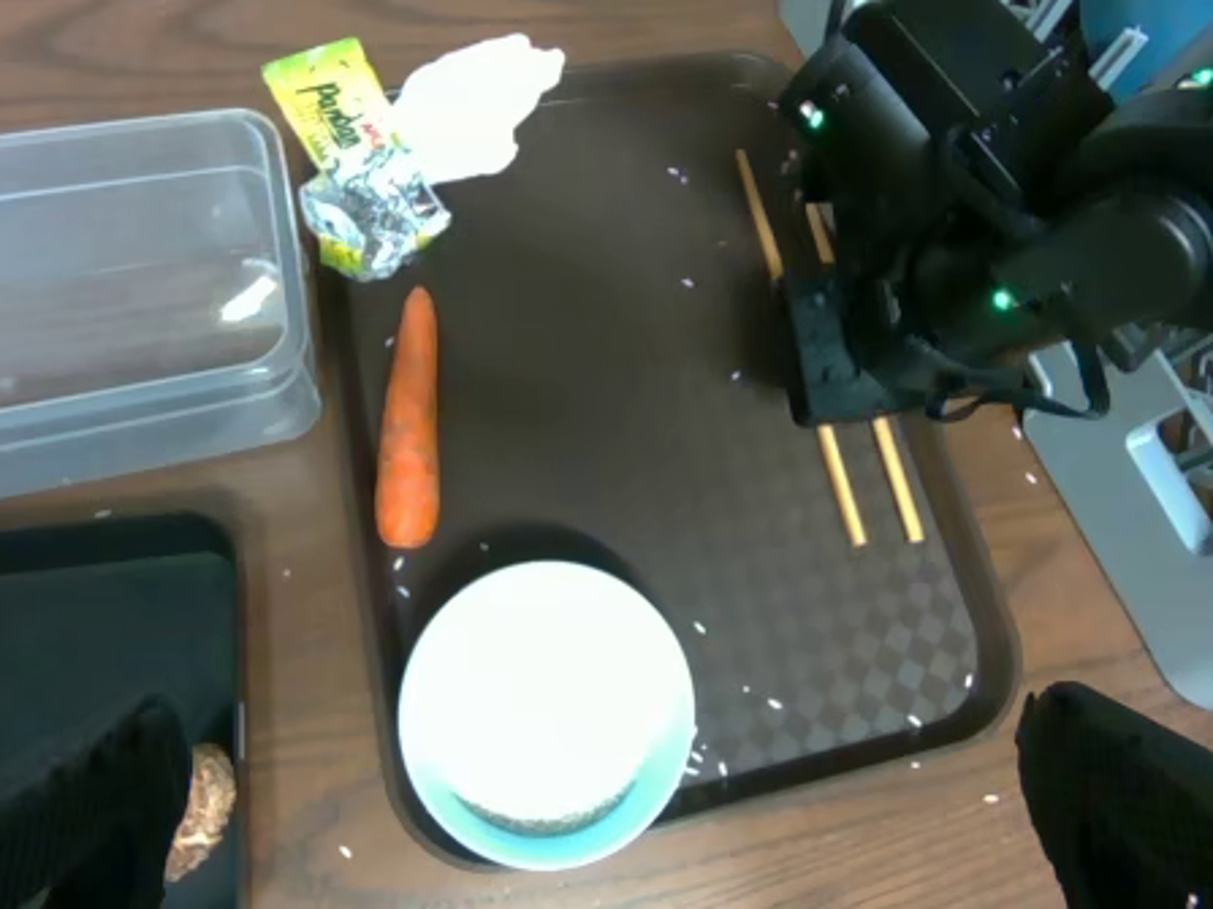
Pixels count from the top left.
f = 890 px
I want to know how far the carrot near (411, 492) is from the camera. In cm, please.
about 40.4 cm
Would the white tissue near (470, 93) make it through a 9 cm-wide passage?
yes
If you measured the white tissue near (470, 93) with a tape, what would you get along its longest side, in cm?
about 10.2 cm
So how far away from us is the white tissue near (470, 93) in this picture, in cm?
about 49.1 cm
